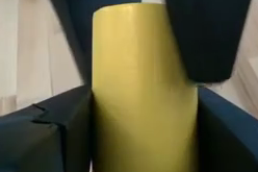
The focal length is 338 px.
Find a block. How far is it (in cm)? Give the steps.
Position in the image: (143, 114)
Opposite edges: (95, 117), (196, 115)
Span in pixels = sqrt((196 - 95)^2 + (117 - 115)^2) = 101 px
True span: about 2.7 cm
Depth = focal length * true span / span in pixels = 338 * 2.7 / 101 = 9.0 cm
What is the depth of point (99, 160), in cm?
9.2
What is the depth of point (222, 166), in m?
0.076
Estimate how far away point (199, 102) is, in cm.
9.2
